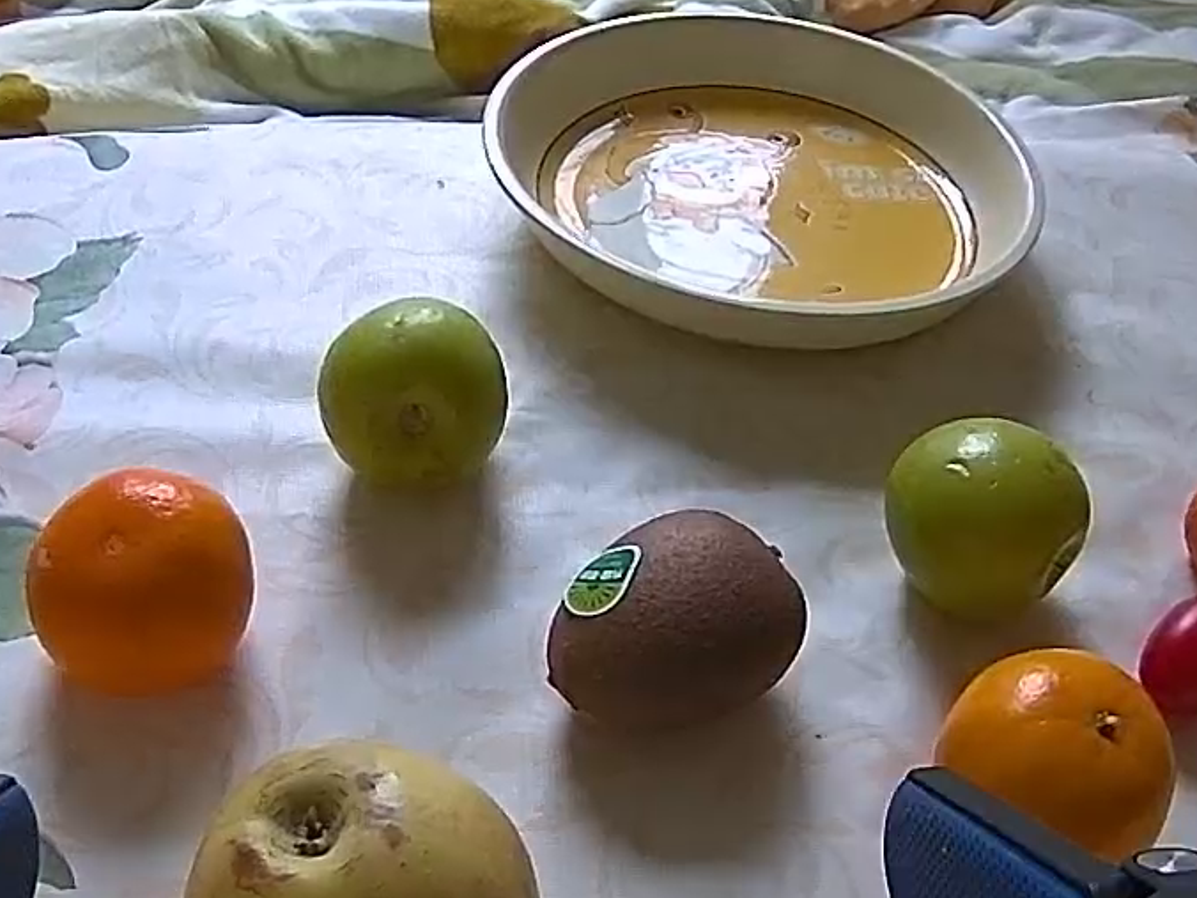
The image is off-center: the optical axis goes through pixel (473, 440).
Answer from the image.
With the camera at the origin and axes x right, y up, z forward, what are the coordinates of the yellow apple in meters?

(-0.017, -0.071, 0.223)

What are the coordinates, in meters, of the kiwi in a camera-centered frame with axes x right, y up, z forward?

(0.049, -0.030, 0.292)

